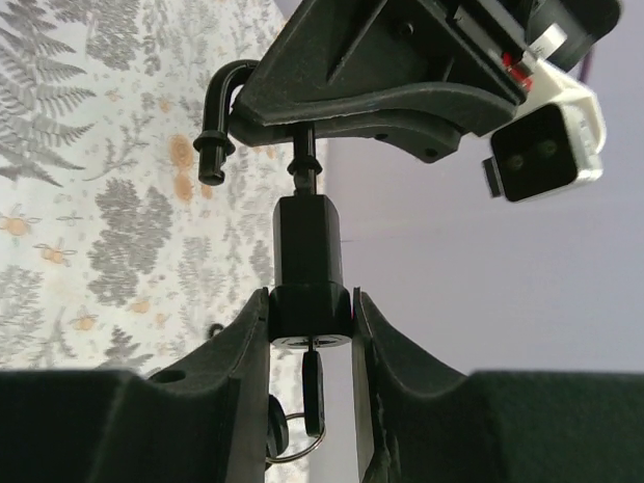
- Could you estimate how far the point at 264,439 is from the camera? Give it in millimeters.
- About 94 millimeters.
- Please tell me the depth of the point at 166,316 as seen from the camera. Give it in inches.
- Its depth is about 16.5 inches.
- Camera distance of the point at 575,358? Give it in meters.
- Looks like 0.568 meters.
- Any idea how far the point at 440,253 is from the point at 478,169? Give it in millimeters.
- They're about 165 millimeters apart.
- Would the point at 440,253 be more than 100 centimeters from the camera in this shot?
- no
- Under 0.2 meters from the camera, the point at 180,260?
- no
